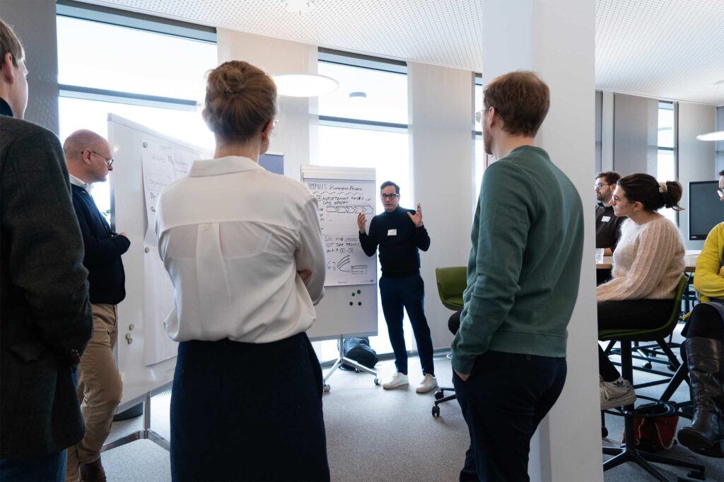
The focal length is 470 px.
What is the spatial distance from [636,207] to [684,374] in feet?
4.08

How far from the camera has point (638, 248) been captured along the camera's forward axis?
2.29 metres

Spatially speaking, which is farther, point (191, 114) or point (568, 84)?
point (191, 114)

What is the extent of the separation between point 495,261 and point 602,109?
602 centimetres

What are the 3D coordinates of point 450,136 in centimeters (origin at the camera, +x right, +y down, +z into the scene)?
(96, -114, 515)

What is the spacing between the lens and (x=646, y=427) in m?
2.53

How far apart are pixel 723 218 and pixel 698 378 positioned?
4.60 meters

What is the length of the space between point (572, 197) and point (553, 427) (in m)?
0.93

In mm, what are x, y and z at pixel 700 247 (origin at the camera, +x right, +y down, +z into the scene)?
(4769, 85, 6688)

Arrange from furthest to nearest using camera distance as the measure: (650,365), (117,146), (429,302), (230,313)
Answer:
(429,302), (650,365), (117,146), (230,313)

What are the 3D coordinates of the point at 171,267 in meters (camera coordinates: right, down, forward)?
(-0.45, 0.06, 1.12)

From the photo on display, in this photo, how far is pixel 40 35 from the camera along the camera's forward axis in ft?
11.5

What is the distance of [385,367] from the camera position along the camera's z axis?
457 cm

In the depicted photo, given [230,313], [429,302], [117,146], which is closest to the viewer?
[230,313]

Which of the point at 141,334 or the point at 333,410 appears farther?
the point at 333,410

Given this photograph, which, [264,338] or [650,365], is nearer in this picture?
[264,338]

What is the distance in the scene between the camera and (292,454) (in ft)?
3.55

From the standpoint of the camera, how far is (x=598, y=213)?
13.3 ft

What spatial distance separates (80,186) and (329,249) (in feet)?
6.81

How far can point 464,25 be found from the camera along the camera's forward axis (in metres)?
4.20

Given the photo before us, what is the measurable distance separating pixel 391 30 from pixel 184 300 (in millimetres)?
3873

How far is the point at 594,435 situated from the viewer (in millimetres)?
1812

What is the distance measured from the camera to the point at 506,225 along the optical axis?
114 cm
